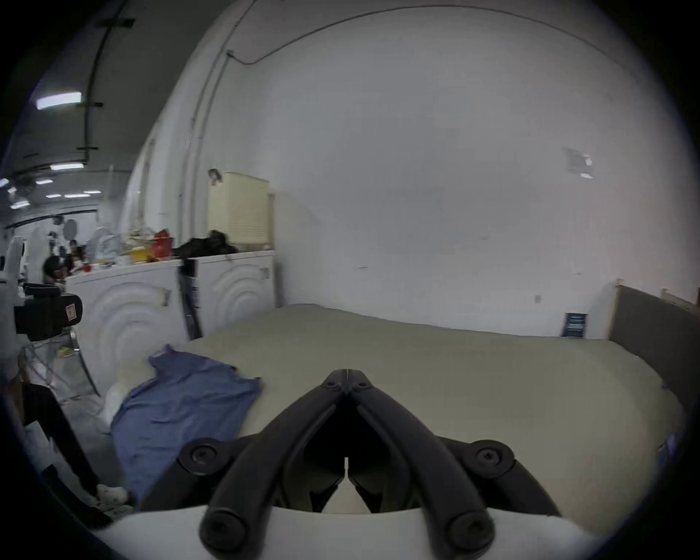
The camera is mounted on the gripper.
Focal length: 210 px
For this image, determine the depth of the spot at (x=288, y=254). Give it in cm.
141.4cm

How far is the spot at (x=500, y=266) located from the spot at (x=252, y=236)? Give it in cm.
141.2cm

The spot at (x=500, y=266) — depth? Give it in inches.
33.6in

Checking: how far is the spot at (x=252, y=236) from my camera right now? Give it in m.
1.189m

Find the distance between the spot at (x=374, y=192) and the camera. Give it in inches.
42.7in

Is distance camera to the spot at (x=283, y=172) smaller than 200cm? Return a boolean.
true

